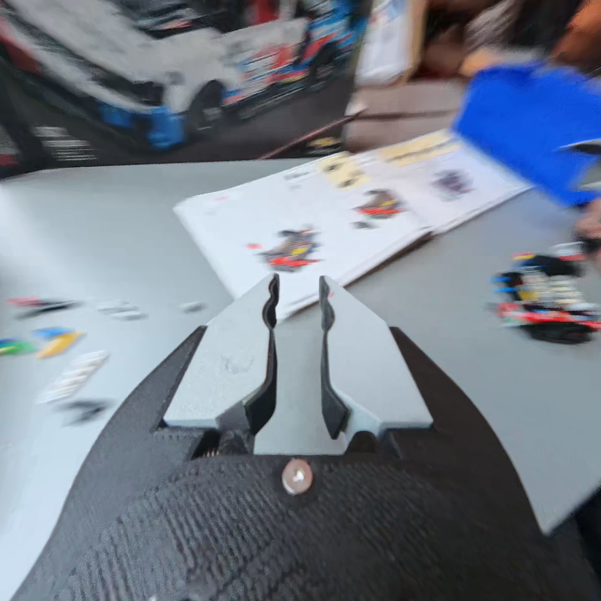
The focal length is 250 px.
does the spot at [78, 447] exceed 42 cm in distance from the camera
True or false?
false
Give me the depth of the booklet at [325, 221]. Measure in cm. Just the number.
31.4
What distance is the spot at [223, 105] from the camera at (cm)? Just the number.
30.8
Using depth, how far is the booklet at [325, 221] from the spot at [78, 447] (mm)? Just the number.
305
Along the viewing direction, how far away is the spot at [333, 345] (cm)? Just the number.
8.6
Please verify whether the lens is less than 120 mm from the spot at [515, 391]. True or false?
false
